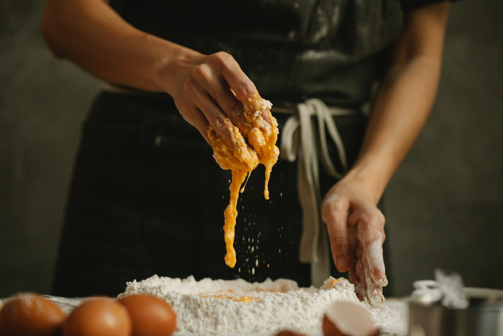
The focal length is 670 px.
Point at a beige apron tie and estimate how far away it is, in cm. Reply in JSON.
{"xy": [310, 175], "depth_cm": 97.3}
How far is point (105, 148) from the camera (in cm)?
99.7
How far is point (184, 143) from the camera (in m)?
0.98
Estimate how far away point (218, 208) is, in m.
1.00
